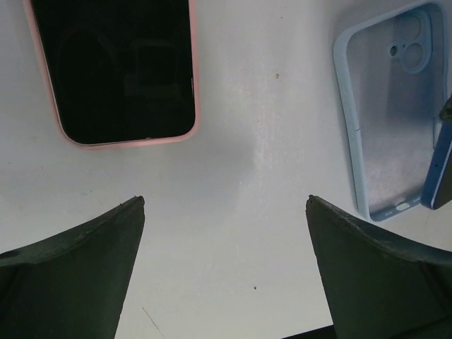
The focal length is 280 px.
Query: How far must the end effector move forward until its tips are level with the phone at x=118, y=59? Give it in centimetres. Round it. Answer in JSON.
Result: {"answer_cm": 5}
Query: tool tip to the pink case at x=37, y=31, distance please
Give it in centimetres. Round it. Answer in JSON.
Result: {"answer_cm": 12}
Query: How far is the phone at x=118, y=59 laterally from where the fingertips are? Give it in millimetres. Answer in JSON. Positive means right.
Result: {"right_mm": -53}
